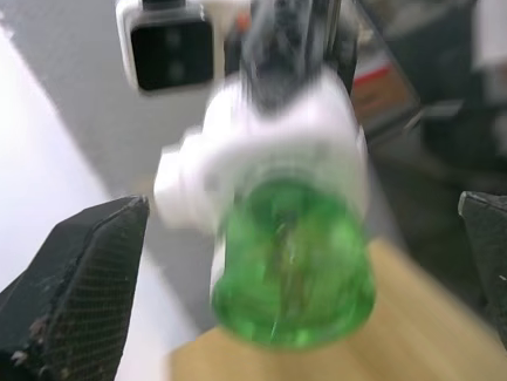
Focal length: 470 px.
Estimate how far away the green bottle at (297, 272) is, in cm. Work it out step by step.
True span: about 4.3 cm
Edge pixels: (284, 348), (312, 186)
Apparent span = sqrt((312 - 284)^2 + (348 - 186)^2) = 164 px
Depth = focal length * true span / apparent span = 470 * 4.3 / 164 = 12.3 cm
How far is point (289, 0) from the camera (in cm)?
15.8
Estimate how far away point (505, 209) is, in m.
0.09
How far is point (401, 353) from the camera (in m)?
0.41
